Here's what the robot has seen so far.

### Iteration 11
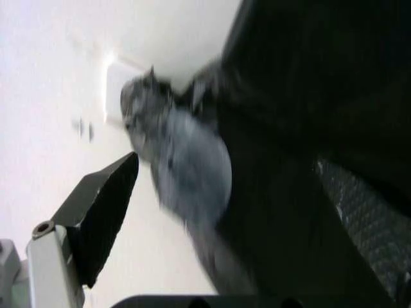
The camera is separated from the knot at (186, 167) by 0.138 meters.

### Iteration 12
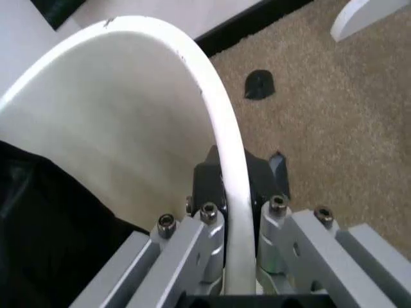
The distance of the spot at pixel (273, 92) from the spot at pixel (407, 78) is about 0.205 meters.
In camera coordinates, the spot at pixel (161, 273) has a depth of 0.062 meters.
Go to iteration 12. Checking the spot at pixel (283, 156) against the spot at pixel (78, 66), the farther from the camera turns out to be the spot at pixel (283, 156).
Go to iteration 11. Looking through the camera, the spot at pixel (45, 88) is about 0.221 meters away.

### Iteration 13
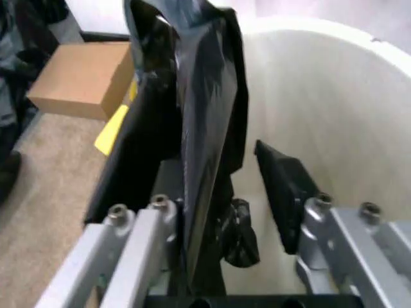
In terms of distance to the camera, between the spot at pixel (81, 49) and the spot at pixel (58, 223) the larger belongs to the spot at pixel (81, 49).
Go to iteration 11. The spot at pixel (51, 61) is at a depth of 0.207 meters.
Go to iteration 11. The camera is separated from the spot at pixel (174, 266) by 0.269 meters.
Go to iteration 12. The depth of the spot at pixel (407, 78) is 0.334 meters.
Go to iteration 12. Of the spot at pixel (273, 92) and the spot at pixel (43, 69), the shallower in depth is the spot at pixel (43, 69).
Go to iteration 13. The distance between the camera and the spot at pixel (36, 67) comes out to 0.725 meters.
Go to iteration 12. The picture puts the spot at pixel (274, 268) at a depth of 0.089 meters.
